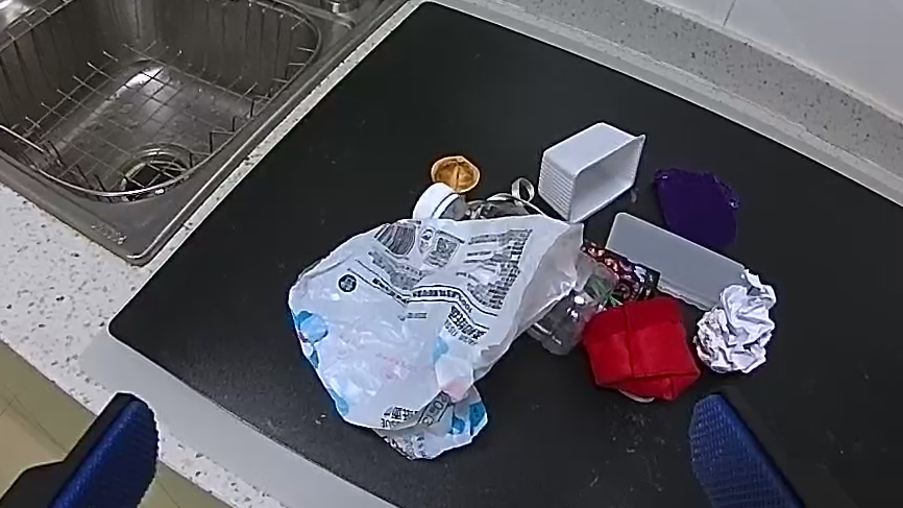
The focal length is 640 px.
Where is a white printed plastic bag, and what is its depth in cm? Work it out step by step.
Location: (398, 322)
Edge pixels: (346, 420), (475, 221)
Size in pixels = √((475 − 346)² + (420 − 221)²) = 237 px
Actual size ≈ 12.0 cm
Depth = focal length × actual size / size in pixels = 640 × 12.0 / 237 = 32.4 cm
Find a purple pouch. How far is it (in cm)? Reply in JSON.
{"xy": [700, 209], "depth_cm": 46.2}
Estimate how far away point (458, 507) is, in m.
0.310
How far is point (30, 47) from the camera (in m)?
0.582
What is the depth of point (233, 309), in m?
0.374
